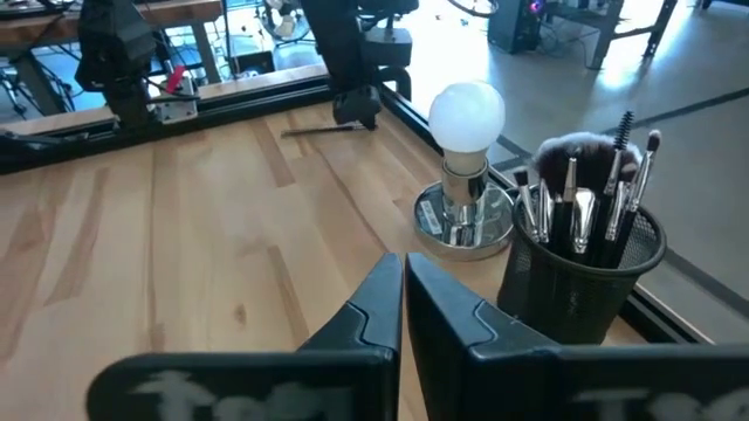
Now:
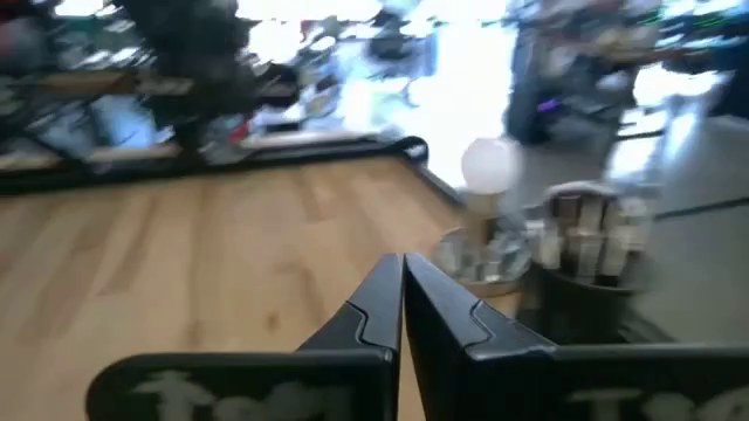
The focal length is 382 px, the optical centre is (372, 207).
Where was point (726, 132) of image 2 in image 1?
[723, 17]
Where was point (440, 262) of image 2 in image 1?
[420, 224]
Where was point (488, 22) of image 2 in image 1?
out of view
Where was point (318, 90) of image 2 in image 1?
[283, 14]
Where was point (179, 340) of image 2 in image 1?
[140, 344]
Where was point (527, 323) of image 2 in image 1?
[516, 297]
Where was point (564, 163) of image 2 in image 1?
[554, 70]
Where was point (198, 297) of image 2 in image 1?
[157, 294]
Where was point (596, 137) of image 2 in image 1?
[591, 36]
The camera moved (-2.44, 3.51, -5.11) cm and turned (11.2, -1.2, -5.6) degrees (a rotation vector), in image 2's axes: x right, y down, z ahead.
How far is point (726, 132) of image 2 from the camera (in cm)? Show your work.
Same point in image 1: (723, 17)
Lens distortion: small
With the camera's turn undone = (723, 17) rotated by (-11.2, 1.2, 5.6) degrees = (727, 133)
Parallax in x = 727 − 726 = 1 px, too small to triangulate
Depth by eye ≈ 372.8 cm
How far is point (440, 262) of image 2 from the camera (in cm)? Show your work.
Same point in image 1: (420, 224)
Lens distortion: small
With the camera's turn undone = (420, 224) rotated by (-11.2, 1.2, 5.6) degrees = (424, 306)
Parallax in y = 306 − 262 = 44 px
Pixels from centre = 306 − 207 = 99 px
Depth = (focal length × move down − pixels from centre × move ahead) / parallax = (382 × 3.51 − 99 × (-5.11)) / 44 = (1340.82 − (-505.89)) / 44 = 1846.71 / 44 = 42.0 cm
